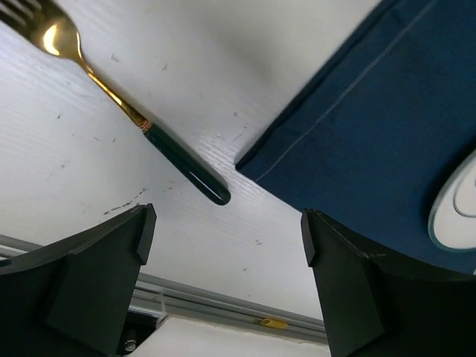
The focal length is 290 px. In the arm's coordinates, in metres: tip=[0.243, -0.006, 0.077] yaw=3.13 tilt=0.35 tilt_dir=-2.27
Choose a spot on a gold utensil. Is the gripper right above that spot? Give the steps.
Gold utensil: at (39, 20)
Spot straight below the gripper: (208, 151)
Gap right in the image ≈ -0.078 m
Gap up in the image ≈ 0.083 m
Image right, in the arm's axes = (cos(yaw), sin(yaw)) = (cos(3.13), sin(3.13)) = (-1.000, 0.012)
Image up, in the arm's axes = (-sin(yaw), cos(yaw)) = (-0.012, -1.000)
Move = gap right · image right + gap up · image up = -0.078 · (-1.000, 0.012) + 0.083 · (-0.012, -1.000) = (0.077, -0.084) m
New position = tip + move = (0.243, -0.006) + (0.077, -0.084) = (0.320, -0.090) m
Distance to move = √(0.077² + (-0.084)²) = 0.114 m
Lined up (within 0.02 m)? 0.114 ≥ 0.02, so no
